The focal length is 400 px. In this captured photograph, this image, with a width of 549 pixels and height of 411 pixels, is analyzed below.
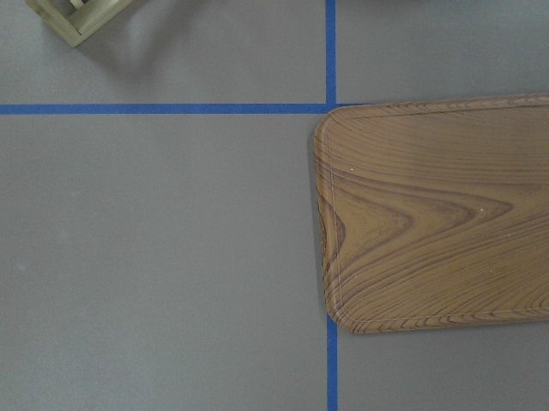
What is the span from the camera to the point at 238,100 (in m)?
0.392

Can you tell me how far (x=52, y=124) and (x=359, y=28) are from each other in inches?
12.48

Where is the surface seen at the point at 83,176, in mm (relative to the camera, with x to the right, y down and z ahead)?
(-186, -30, 389)

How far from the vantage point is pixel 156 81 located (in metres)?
0.393

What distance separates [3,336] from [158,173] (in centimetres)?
21.6

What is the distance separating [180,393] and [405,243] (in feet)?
0.841

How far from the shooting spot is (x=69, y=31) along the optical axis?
14.47 inches

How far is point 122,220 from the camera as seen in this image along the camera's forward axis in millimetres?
387

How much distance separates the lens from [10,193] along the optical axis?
388 mm

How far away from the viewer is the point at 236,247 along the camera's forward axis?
0.386 m

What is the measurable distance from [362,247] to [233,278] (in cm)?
12.6

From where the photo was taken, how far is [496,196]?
1.234 ft

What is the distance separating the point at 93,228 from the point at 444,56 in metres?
0.384

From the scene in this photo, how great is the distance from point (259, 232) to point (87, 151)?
0.610 ft

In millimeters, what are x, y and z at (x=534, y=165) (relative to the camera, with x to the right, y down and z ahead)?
(247, -40, 378)

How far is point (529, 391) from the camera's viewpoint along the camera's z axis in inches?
14.92

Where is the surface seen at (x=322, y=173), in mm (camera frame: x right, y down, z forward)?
(46, -33, 379)

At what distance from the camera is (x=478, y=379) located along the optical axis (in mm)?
380
